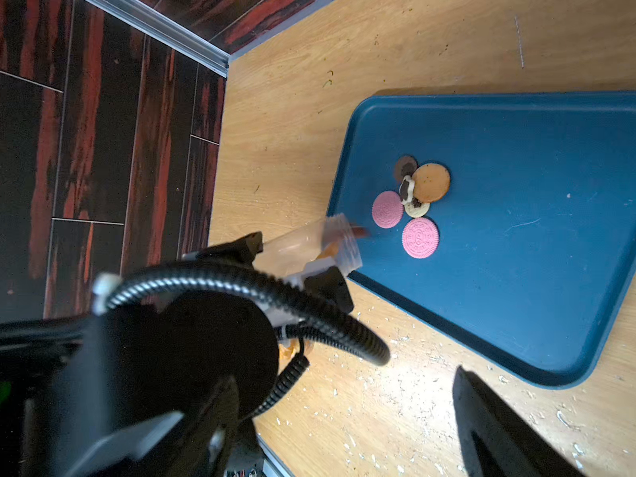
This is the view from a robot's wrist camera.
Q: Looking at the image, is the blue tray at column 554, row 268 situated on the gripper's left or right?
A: right
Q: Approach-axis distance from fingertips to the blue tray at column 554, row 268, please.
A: around 12.7cm
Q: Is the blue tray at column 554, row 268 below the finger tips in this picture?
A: no
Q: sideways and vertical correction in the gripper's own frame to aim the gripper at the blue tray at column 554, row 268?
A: right by 17.6cm and down by 3.4cm
